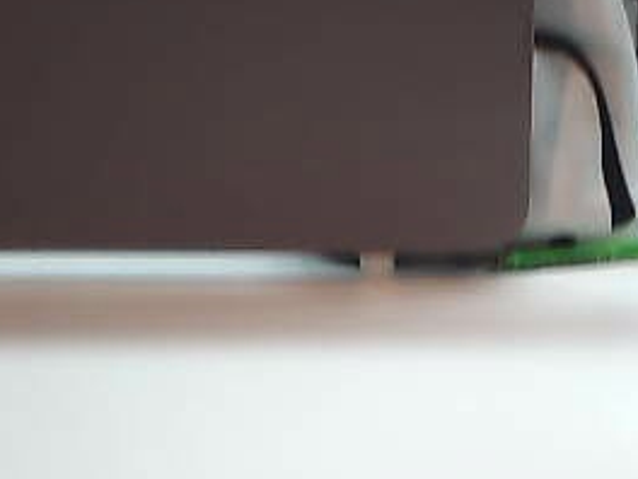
more distant of the spot at pixel column 631, row 448 / the spot at pixel column 180, row 221: the spot at pixel column 180, row 221
the spot at pixel column 228, row 231 z-depth: 74.1 cm
the spot at pixel column 525, row 245 z distance from camera: 75.7 cm
excess range of the spot at pixel column 457, row 359 relative to the spot at pixel column 595, row 424: 8.1 cm
depth of the spot at pixel column 49, row 339: 67.6 cm
